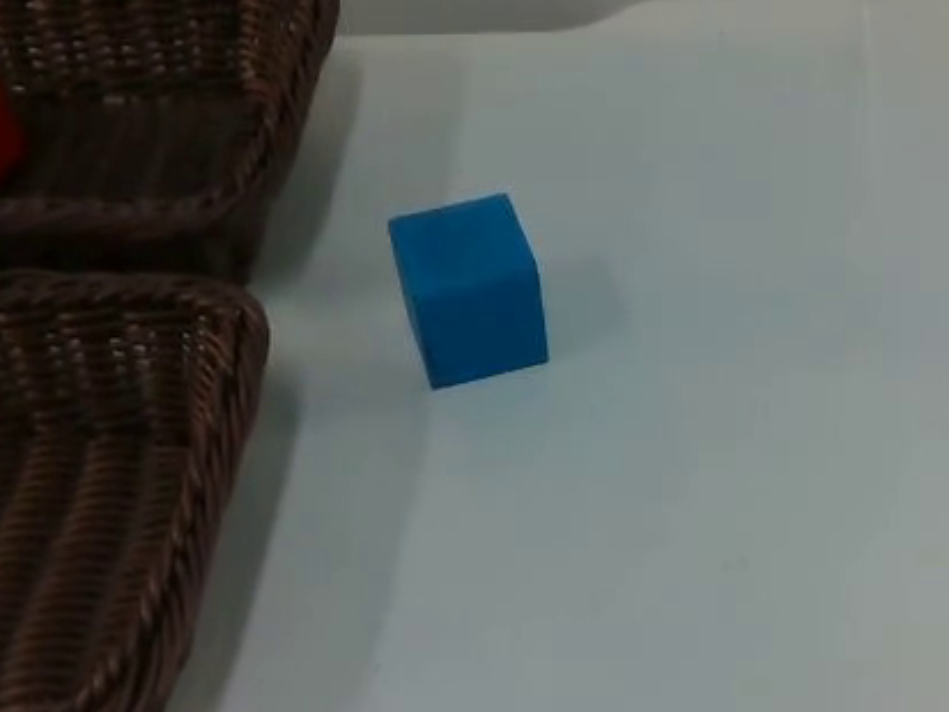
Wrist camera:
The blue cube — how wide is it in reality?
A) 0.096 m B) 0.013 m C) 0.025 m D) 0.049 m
D
